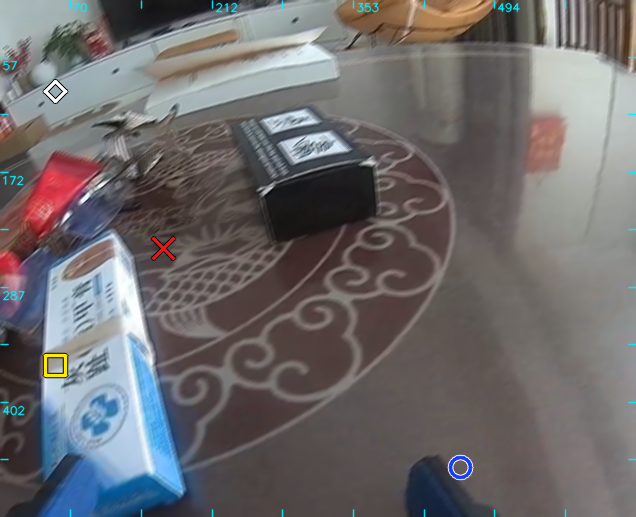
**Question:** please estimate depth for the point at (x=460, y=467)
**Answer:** 4 inches.

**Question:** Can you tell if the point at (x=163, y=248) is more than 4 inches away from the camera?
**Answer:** Yes.

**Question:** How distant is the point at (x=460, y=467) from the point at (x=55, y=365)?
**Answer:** 6 inches.

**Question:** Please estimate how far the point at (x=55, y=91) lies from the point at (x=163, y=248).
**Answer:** 119 inches.

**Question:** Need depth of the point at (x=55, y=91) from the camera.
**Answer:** 95 inches.

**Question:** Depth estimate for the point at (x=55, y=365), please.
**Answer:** 5 inches.

